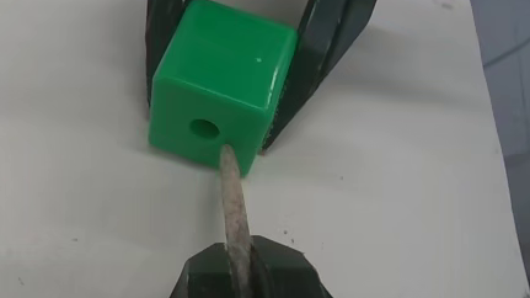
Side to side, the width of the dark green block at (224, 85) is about 2.9 centimetres.
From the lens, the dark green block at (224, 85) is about 11.3 centimetres away.
